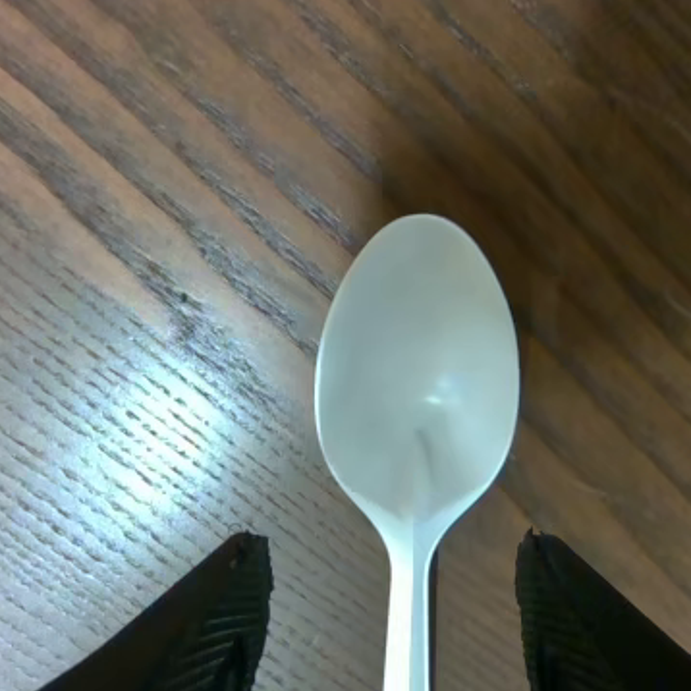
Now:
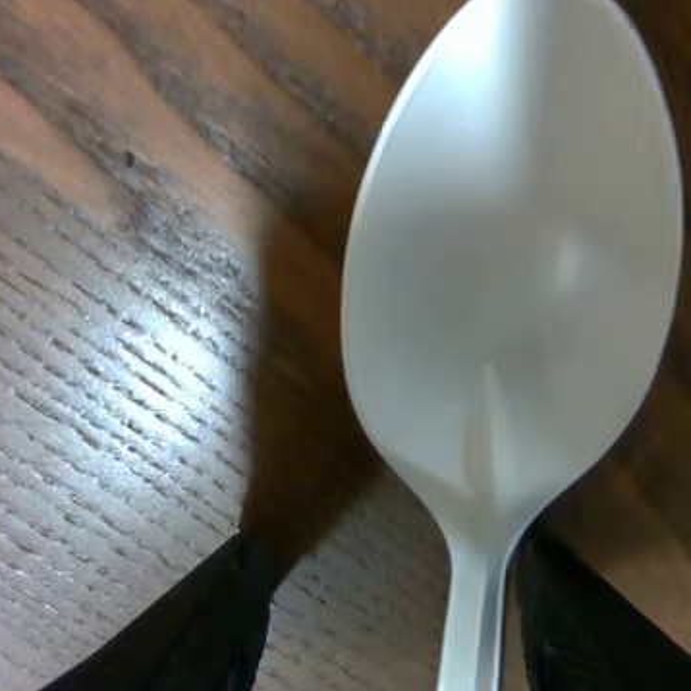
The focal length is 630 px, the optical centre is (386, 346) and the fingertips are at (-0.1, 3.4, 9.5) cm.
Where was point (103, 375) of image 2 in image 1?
[158, 435]
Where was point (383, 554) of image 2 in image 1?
[346, 560]
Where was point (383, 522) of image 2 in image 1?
[345, 536]
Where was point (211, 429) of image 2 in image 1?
[229, 471]
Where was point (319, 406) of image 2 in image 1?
[304, 457]
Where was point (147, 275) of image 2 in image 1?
[191, 369]
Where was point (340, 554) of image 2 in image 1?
[316, 560]
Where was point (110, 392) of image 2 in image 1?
[163, 446]
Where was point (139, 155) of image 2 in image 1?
[191, 295]
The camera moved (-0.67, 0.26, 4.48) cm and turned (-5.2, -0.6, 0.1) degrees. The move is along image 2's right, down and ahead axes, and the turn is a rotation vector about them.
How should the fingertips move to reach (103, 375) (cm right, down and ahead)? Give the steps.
Match in image 1: (158, 435)
Lens distortion: small
Without the rotation = (158, 435) rotated by (5.2, 0.6, -0.1) degrees = (167, 377)
Disparity in x = 167 - 103 = 64 px
Pixels from centre = 167 - 386 = -219 px
Depth = (focal length × move right - pixels from centre × move ahead) / disparity = (630 × (-0.67) - (-219) × 4.48) / 64 = (-422.1 - (-981.12)) / 64 = 559.02 / 64 = 8.7 cm
Right of the camera = (x - centre x) × depth / focal length = (103 - 386) × 8.7 / 630 = -3.9 cm
Down from the camera = (y - centre y) × depth / focal length = (375 - 346) × 8.7 / 630 = 0.4 cm
From the fingertips = (right, down, depth) - fingertips = (-3.9, 0.4, 8.7) - (-0.1, 3.4, 9.5) = (-3.8, -3.0, -0.8) cm
Would the fingertips close on that exact spot? no
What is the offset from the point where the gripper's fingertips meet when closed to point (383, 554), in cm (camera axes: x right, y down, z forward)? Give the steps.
Match in image 1: (346, 560)
Lens distortion: small
Without the rotation = (346, 560) rotated by (5.2, 0.6, -0.1) degrees = (354, 498)
Disparity in y = 498 - 554 = -56 px
Pixels from centre = 498 - 346 = 152 px
Depth = (focal length × move down - pixels from centre × move ahead) / disparity = (630 × 0.26 - 152 × 4.48) / (-56) = (163.8 - 680.96) / (-56) = -517.16 / (-56) = 9.2 cm
Right of the camera = (x - centre x) × depth / focal length = (383 - 386) × 9.2 / 630 = 0.0 cm
Down from the camera = (y - centre y) × depth / focal length = (554 - 346) × 9.2 / 630 = 3.0 cm
From the fingertips = (right, down, depth) - fingertips = (0.0, 3.0, 9.2) - (-0.1, 3.4, 9.5) = (0.1, -0.4, -0.3) cm
Would the fingertips close on that exact spot? yes
